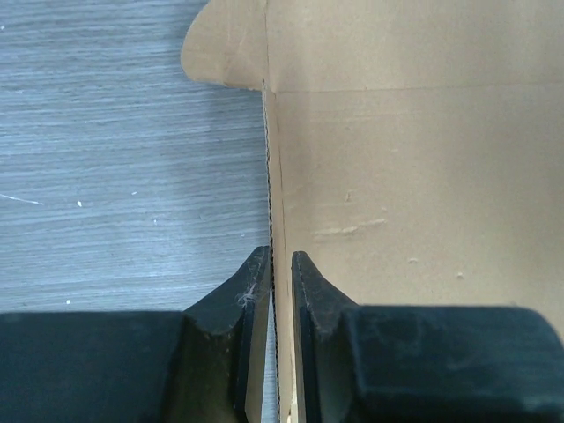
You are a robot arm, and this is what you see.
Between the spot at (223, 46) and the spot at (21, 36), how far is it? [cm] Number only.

11.5

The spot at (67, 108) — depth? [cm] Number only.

20.6

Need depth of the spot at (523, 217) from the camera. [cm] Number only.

22.5

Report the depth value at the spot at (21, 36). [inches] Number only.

7.7

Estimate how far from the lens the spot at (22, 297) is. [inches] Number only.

9.4

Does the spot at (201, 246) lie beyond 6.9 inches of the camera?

Yes.

